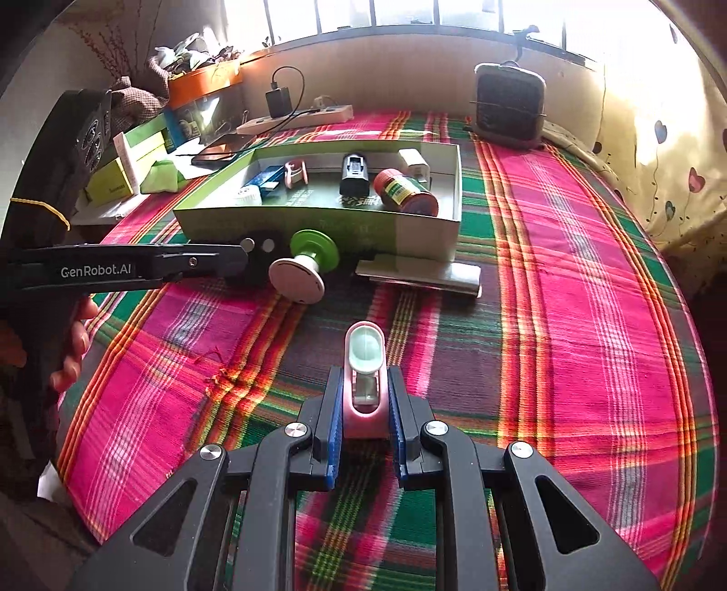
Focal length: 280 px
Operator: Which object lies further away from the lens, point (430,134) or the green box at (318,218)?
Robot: Point (430,134).
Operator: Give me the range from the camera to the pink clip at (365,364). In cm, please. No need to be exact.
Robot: 11cm.
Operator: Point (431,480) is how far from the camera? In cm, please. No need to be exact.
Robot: 7cm.
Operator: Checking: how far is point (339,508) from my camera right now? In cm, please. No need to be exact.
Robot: 9cm.
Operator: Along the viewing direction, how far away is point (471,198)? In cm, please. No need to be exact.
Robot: 23cm.
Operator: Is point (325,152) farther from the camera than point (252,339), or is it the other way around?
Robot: Point (325,152).
